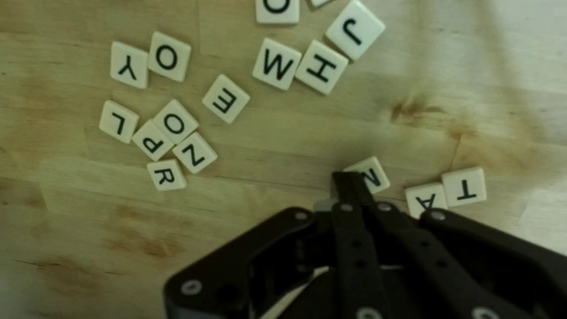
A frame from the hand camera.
the tile at pixel <225, 100> span across (millimeters): 18
